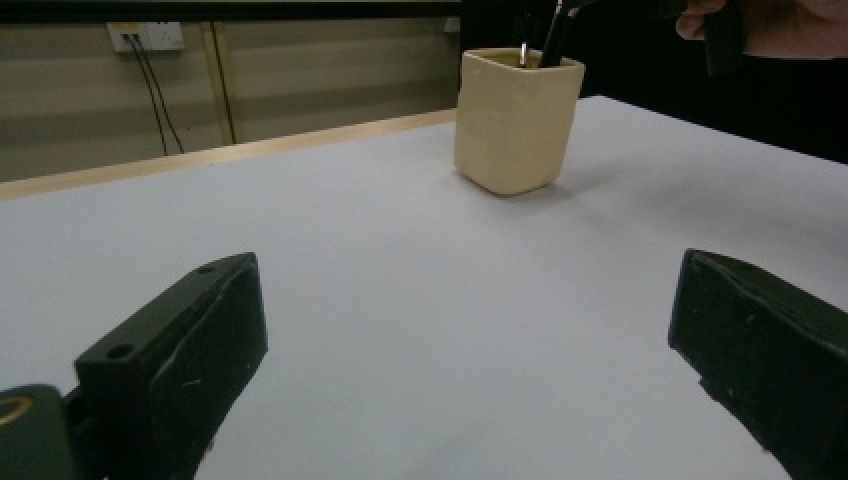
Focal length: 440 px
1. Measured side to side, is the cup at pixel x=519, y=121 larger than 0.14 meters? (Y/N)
N
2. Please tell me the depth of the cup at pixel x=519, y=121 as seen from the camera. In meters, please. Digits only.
0.338
